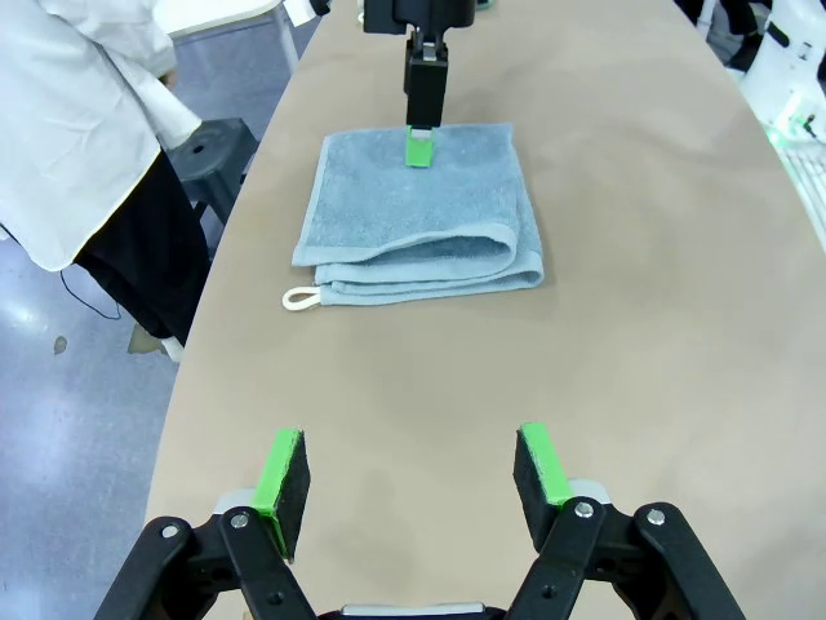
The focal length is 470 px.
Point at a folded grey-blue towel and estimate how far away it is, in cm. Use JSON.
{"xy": [413, 220], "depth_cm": 38.7}
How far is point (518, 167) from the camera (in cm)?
39.9
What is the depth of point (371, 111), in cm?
47.5
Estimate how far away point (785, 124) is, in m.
0.574
